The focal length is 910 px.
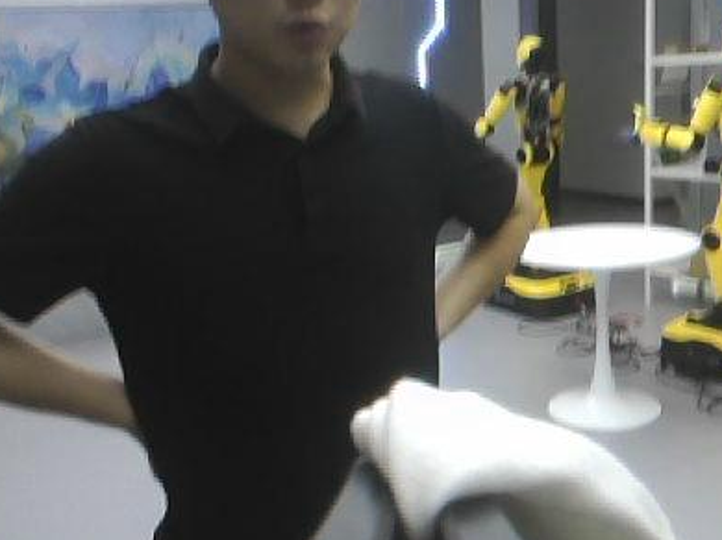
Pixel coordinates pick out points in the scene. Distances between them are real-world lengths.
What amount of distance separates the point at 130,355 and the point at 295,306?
179 mm

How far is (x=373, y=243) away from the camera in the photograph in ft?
3.128

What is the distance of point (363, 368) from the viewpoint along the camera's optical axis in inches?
38.18

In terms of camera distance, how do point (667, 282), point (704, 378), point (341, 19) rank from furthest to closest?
point (667, 282), point (704, 378), point (341, 19)

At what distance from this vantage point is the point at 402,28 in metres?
6.928

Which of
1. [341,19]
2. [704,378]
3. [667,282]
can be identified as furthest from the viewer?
[667,282]

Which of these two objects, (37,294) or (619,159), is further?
(619,159)

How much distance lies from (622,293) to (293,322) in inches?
196.08

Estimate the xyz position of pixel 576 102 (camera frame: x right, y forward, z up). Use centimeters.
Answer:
(162.8, 685.2, 126.7)

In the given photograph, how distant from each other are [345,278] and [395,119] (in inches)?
7.52

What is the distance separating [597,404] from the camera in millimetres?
3888

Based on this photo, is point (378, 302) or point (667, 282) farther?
point (667, 282)

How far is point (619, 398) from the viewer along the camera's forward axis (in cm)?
391.1

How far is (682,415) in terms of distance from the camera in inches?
149.02

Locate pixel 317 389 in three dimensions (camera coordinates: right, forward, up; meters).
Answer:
(-0.045, 0.948, -0.124)

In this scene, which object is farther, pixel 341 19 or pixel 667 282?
pixel 667 282

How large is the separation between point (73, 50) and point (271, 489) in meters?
5.085

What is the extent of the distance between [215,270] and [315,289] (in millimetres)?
101

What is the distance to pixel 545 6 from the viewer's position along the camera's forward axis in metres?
6.949

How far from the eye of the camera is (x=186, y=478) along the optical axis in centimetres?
96.8

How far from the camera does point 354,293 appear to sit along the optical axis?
95.0 centimetres

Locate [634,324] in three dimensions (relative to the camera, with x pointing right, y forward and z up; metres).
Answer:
(1.515, 5.007, -0.304)

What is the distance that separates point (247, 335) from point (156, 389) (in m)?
0.114
